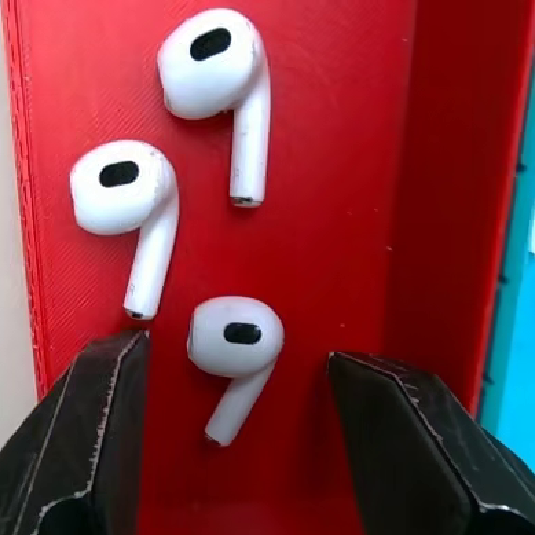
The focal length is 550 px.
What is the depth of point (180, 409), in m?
0.109
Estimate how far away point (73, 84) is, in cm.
9.0
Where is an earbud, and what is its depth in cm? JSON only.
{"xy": [212, 58], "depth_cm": 8.1}
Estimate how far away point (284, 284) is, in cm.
10.4
